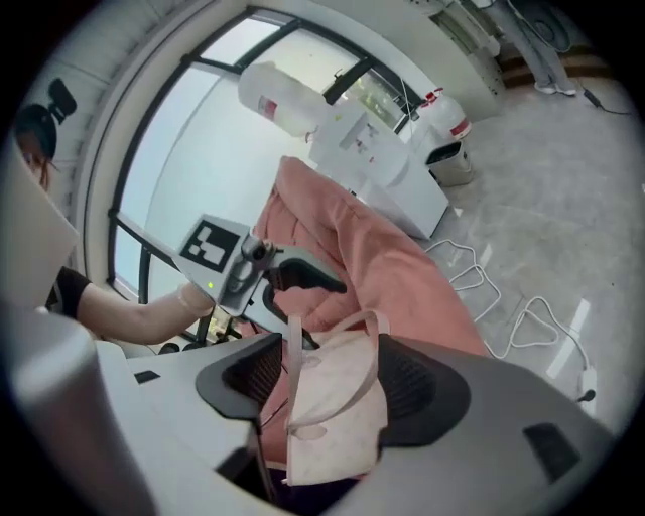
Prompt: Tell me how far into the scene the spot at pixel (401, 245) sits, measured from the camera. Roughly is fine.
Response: Roughly 8 in

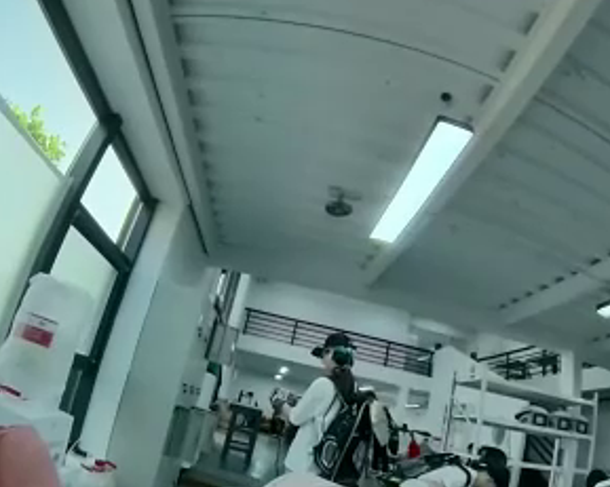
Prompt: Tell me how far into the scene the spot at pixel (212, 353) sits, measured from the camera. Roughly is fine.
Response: Roughly 118 in

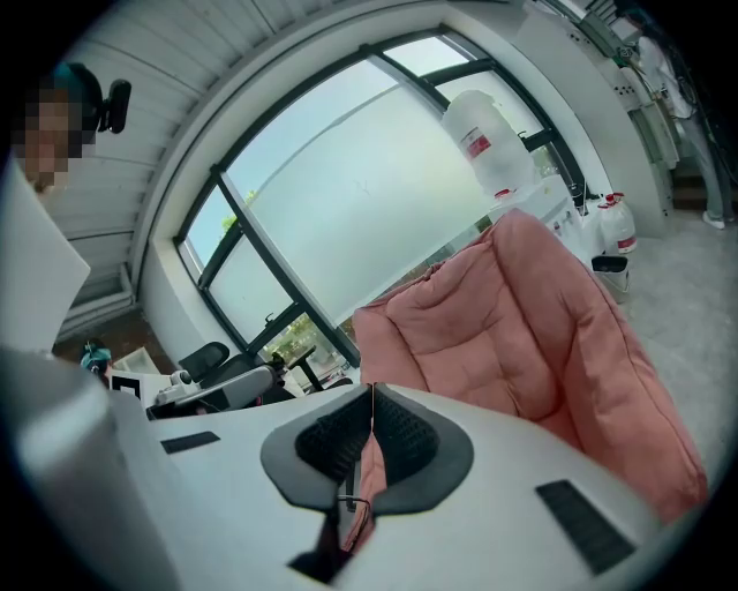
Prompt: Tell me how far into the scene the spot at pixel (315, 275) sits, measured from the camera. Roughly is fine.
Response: Roughly 52 in

